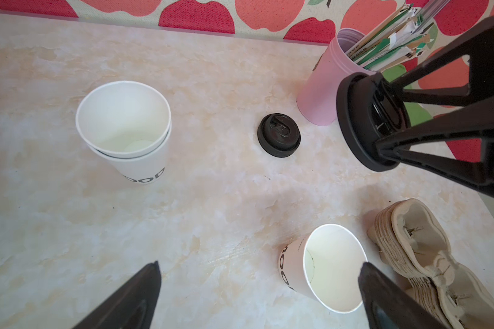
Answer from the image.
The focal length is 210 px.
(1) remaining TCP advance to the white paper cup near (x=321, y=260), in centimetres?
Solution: 15.8 centimetres
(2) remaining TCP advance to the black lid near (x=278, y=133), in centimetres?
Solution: 31.2 centimetres
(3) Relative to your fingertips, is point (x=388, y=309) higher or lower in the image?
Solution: lower
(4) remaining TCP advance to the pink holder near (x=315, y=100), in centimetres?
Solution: 37.4 centimetres
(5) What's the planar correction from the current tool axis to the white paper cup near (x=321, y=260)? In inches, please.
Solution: right by 3.9 inches, down by 7.8 inches
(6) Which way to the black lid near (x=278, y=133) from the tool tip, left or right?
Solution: right
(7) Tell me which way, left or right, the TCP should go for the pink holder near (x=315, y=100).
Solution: right
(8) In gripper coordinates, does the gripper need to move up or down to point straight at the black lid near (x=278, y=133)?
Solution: down
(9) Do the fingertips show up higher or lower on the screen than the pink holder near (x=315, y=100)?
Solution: lower
